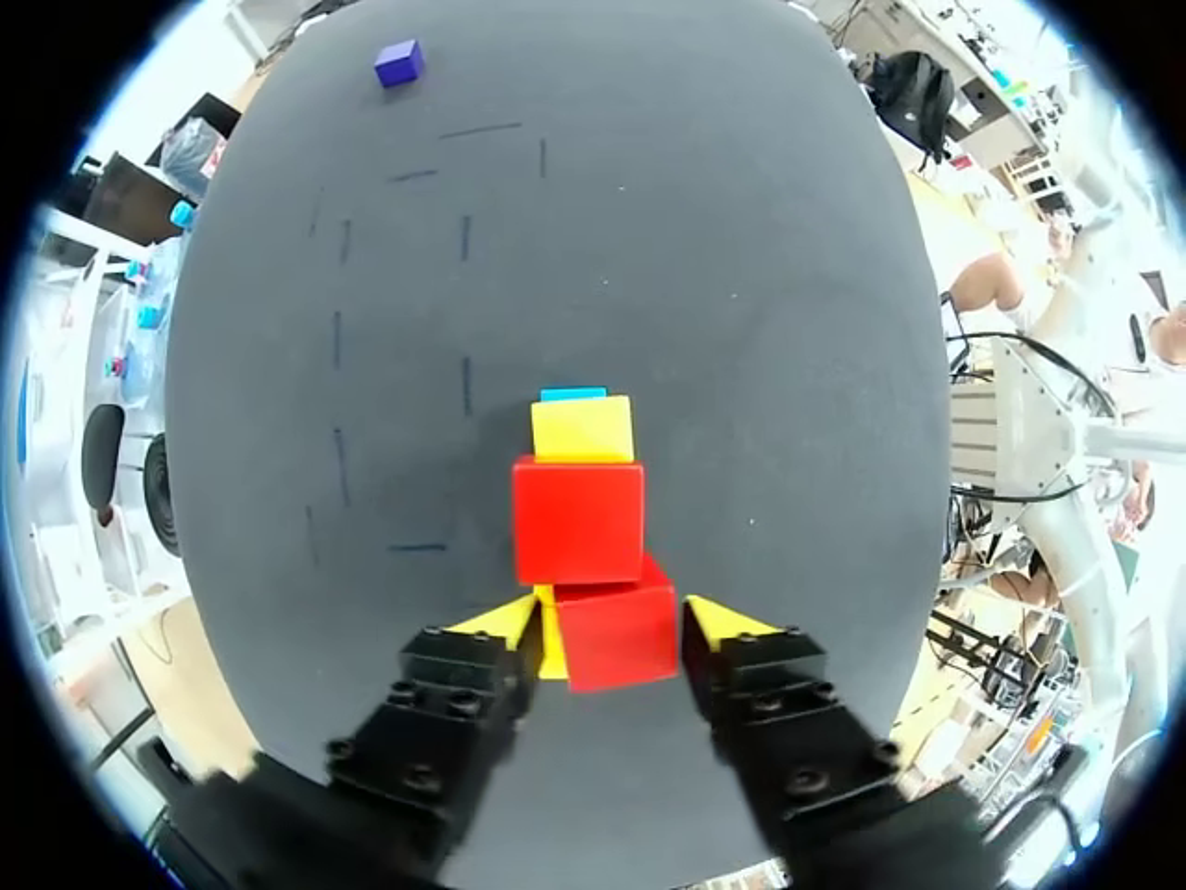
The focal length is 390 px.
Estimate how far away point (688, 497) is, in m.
0.22
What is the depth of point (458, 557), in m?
0.20
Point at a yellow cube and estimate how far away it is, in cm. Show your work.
Location: (575, 431)
Edge pixels: (534, 435), (630, 427)
Size in the image = √((630 - 534)² + (435 - 427)²) = 96 px
True size ≈ 3.0 cm
Depth = focal length · true size / size in the image = 390 · 3.0 / 96 = 12.2 cm
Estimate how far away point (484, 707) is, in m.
0.06
